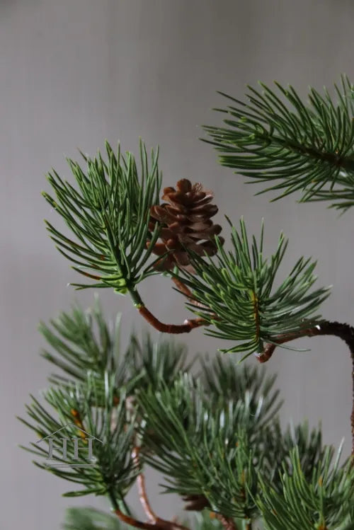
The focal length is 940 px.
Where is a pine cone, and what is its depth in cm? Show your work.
Position in the image: (185, 224)
Endpoints: (179, 267), (189, 180)
Apparent size = √((189 − 179)² + (267 − 180)²) = 88 px
Real size ≈ 4.4 cm
Distance = focal length × real size / apparent size = 940 × 4.4 / 88 = 47.0 cm
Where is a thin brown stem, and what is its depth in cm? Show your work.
Position in the image: (143, 490)
Endpoints: (134, 448), (152, 523)
Apparent size = √((152 − 134)² + (523 − 448)²) = 77 px
Real size ≈ 5.1 cm
Distance = focal length × real size / apparent size = 940 × 5.1 / 77 = 62.3 cm
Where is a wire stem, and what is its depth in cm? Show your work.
Position in the image: (161, 325)
Endpoints: (134, 304), (205, 325)
Apparent size = √((205 − 134)² + (325 − 304)²) = 74 px
Real size ≈ 3.6 cm
Distance = focal length × real size / apparent size = 940 × 3.6 / 74 = 45.7 cm
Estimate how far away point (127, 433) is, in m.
0.57
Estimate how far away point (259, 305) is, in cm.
44.0
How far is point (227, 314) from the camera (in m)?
0.44
